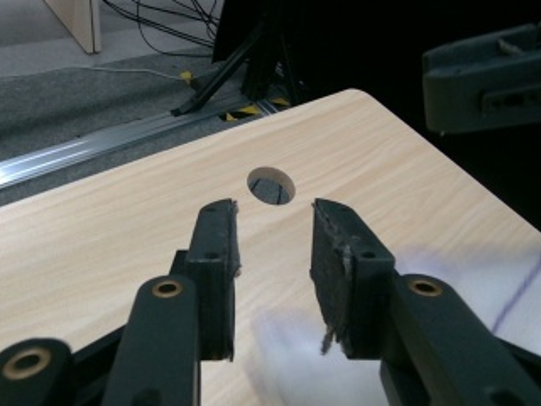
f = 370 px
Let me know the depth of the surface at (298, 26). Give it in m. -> About 1.26 meters from the camera.
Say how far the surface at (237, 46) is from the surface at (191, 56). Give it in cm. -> About 32 centimeters apart.
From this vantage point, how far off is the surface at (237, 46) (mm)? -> Roughly 1350 millimeters.
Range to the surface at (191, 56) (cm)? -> It's about 158 centimeters away.
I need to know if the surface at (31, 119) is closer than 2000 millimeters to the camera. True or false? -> True
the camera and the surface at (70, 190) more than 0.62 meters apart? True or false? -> False
